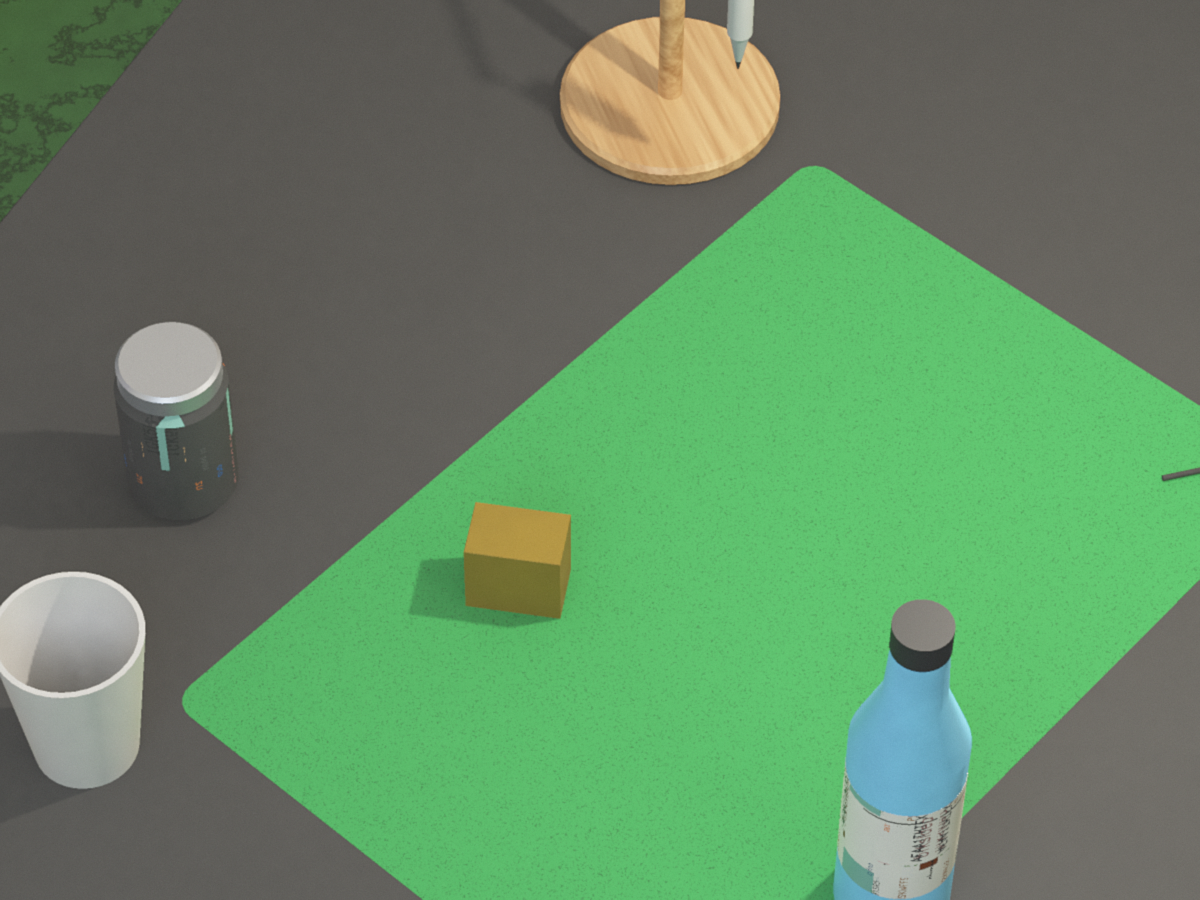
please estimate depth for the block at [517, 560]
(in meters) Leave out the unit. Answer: 2.03
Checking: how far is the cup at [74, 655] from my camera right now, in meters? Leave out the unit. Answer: 2.00
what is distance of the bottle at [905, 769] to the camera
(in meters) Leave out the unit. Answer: 1.83
